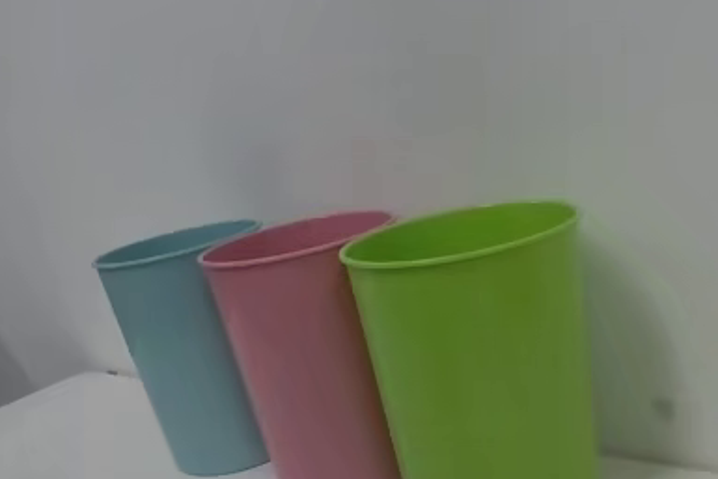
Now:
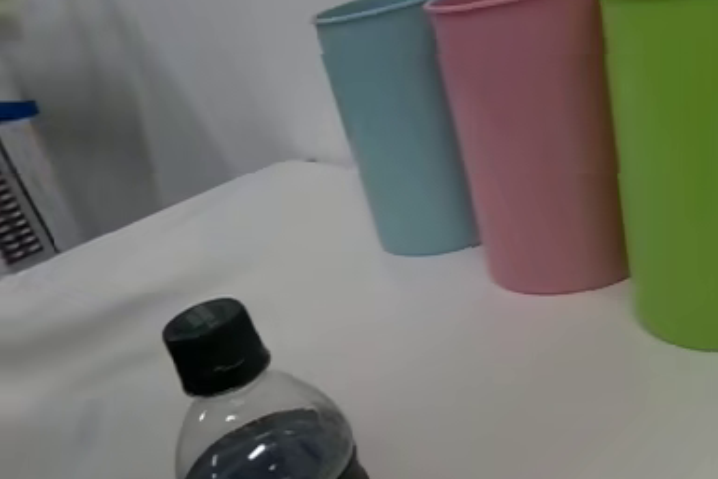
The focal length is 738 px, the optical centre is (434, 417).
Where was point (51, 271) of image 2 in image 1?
out of view
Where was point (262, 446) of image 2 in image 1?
out of view
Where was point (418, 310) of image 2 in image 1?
out of view
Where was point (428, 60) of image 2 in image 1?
[207, 300]
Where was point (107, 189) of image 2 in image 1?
out of view
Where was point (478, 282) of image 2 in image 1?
out of view
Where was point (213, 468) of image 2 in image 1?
out of view
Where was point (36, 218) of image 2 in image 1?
out of view
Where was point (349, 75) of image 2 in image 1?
[132, 313]
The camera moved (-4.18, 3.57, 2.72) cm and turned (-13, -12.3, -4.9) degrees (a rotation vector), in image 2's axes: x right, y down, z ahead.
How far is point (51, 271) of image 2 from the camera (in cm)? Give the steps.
Same point in image 1: out of view, so can't triangulate
Depth by eye ~ 96.1 cm
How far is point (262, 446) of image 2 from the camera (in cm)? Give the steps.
Same point in image 1: out of view, so can't triangulate
Depth by eye ~ 25.3 cm
